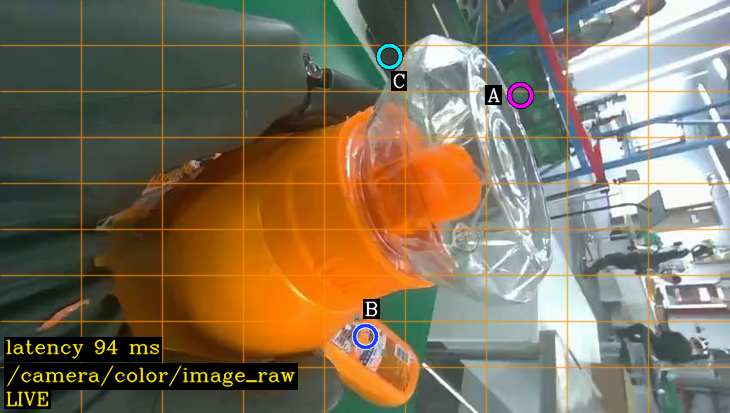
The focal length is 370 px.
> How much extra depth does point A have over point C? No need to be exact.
1657 millimetres.
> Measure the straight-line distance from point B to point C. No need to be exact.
566 millimetres.
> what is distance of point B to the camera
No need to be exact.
414 millimetres.
